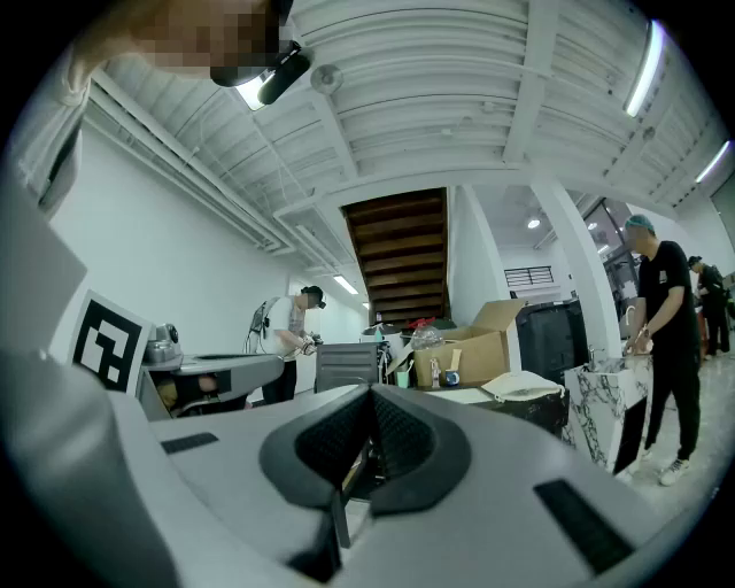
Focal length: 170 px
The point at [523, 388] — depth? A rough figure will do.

49 cm

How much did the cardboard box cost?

I can't tell the box's price from the photo.

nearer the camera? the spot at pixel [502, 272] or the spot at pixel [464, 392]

the spot at pixel [464, 392]

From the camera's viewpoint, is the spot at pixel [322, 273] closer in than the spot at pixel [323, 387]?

no

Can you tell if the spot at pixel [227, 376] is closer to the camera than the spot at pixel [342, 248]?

yes

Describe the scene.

A fisheye view past a grey and black gripper shows a white-walled indoor space with a staircase seen from below and long lights on the ceiling. Several people are standing around, including one in a black shirt on the right. An open cardboard box and other items sit in the middle.

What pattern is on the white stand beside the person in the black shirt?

Marbled

